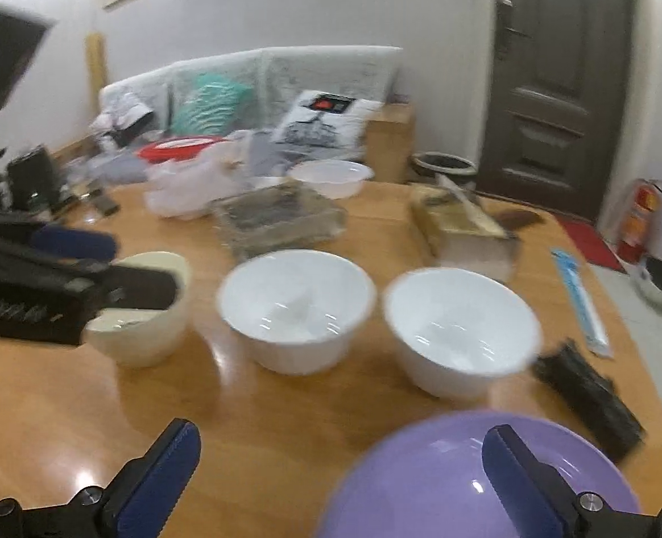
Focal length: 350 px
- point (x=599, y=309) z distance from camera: 34.7 cm.
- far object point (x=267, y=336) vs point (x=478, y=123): Point (x=478, y=123).
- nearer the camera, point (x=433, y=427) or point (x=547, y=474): Point (x=547, y=474).
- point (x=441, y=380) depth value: 21.8 cm.
